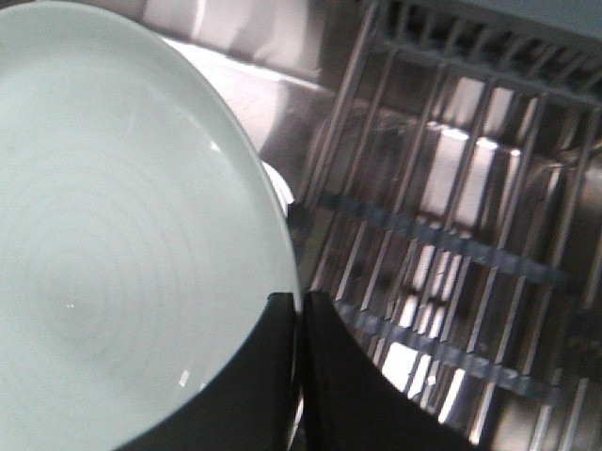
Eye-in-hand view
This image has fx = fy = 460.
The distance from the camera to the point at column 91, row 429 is 15.8cm.
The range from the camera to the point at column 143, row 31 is 13.6cm.
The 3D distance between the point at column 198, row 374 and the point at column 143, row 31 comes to 10.7cm.
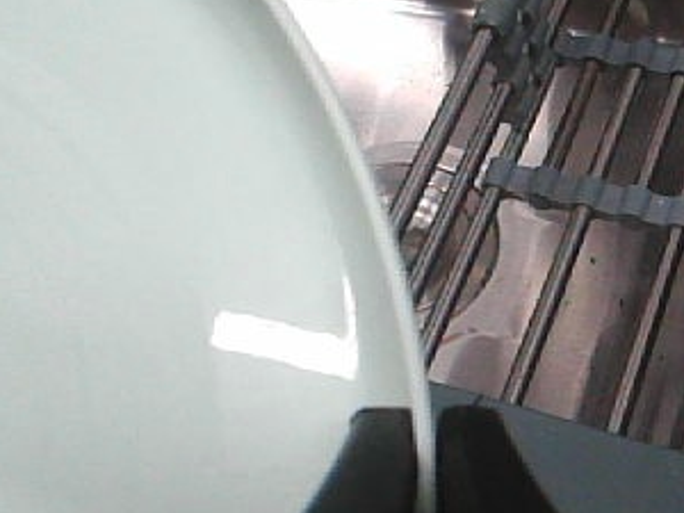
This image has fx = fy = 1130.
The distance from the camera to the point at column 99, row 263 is 15.0cm.
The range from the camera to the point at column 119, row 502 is 14.9cm.
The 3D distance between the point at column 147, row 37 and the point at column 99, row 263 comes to 3.0cm.
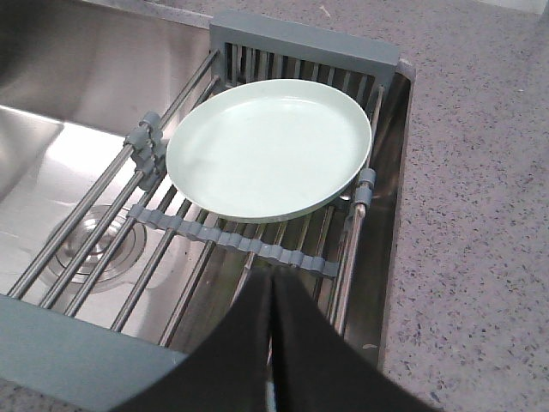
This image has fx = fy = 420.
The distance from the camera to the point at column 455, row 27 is 46.9cm.
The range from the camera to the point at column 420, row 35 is 45.2cm.
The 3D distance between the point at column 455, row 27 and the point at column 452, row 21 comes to 1.5cm.
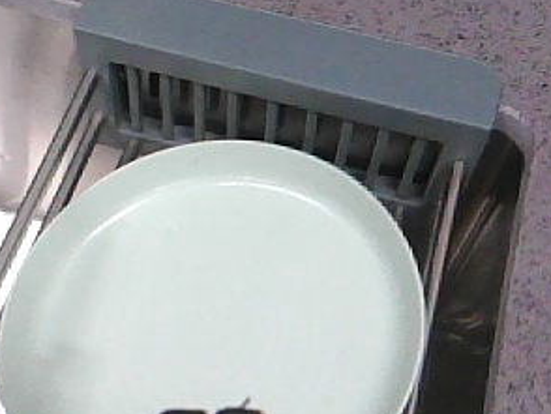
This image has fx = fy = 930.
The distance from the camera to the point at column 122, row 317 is 38.6cm.
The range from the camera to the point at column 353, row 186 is 40.2cm.
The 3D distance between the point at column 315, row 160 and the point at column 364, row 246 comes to 4.4cm.
